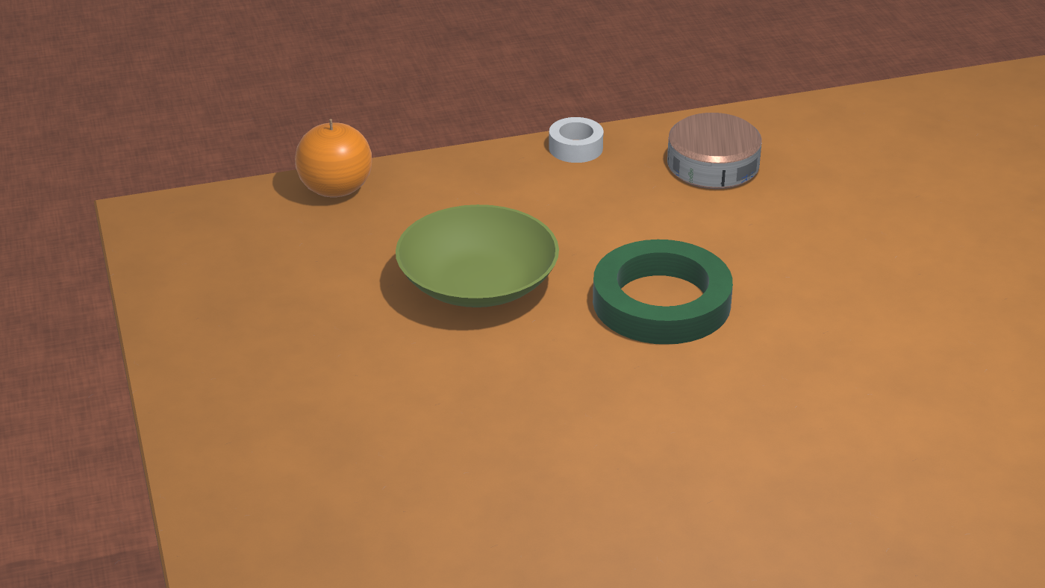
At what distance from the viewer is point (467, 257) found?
1.57 metres

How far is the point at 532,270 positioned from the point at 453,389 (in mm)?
159

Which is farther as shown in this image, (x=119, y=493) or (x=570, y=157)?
(x=119, y=493)

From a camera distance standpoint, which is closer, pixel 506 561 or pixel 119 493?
pixel 506 561

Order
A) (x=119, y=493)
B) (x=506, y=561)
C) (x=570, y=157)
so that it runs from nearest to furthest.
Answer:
(x=506, y=561)
(x=570, y=157)
(x=119, y=493)

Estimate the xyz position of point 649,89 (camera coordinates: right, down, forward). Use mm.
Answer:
(238, -384, 3428)

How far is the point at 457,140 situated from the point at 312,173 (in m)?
1.67

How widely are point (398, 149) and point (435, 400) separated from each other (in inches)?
73.70

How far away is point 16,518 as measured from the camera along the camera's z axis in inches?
98.01

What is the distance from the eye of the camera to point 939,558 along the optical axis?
4.204 ft

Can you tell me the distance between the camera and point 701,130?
66.11 inches

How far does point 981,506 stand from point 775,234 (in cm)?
36.5

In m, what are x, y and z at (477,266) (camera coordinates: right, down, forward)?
(-0.038, -0.023, 1.559)

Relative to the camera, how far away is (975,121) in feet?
5.77

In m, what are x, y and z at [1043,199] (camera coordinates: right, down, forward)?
(0.470, -0.085, 1.649)

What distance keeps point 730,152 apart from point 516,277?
246 millimetres

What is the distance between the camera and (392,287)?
1.54 metres

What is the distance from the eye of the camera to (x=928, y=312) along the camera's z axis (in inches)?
59.56

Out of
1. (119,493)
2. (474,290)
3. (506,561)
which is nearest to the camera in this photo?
(506,561)

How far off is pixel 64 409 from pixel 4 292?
32.6cm

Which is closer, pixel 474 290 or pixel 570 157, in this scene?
pixel 474 290

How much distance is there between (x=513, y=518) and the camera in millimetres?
1314

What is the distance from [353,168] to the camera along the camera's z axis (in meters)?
1.62
